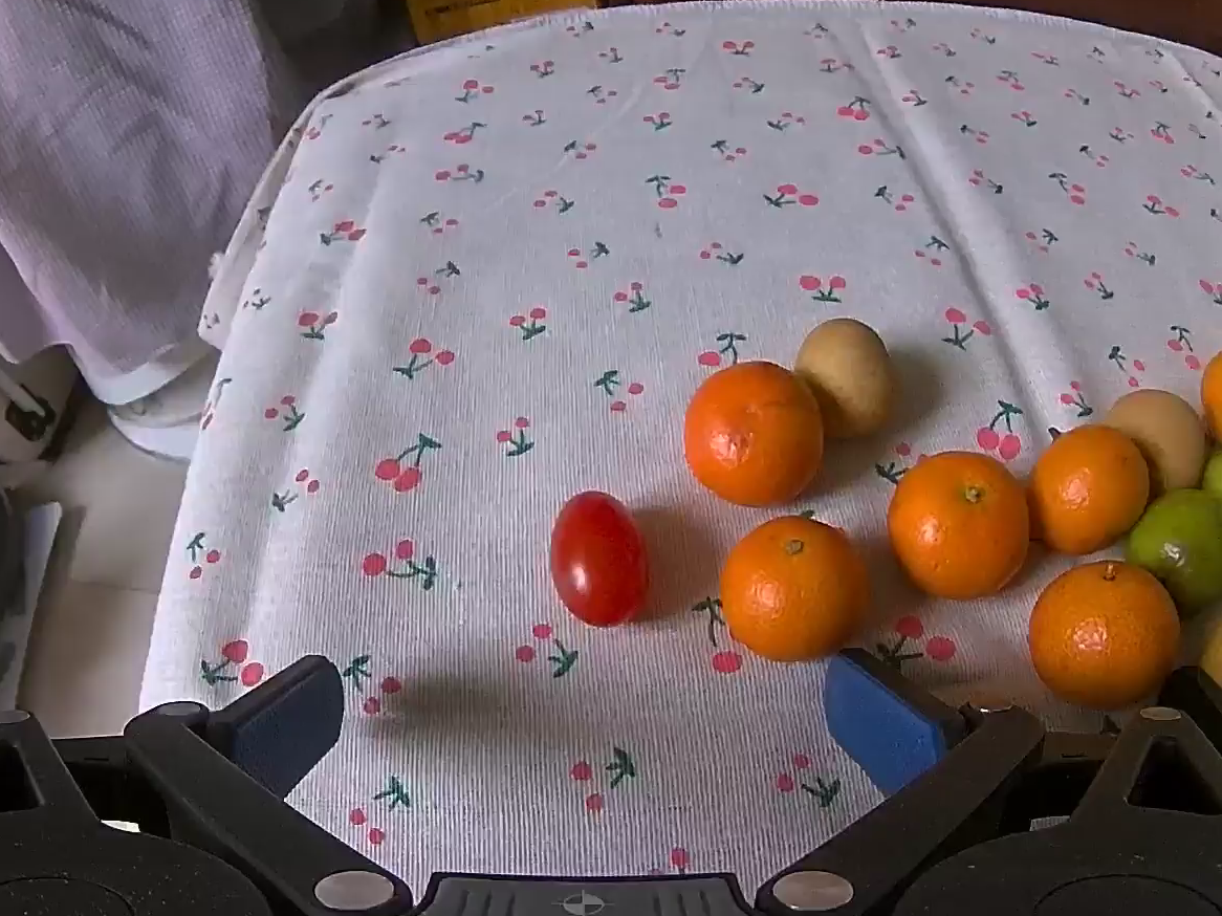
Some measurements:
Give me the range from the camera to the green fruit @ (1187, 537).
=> 13.6 centimeters.
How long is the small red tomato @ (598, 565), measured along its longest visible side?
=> 2.9 centimeters.
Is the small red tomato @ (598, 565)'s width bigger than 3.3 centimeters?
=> No.
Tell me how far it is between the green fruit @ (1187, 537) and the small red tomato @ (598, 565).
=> 13.3 centimeters.
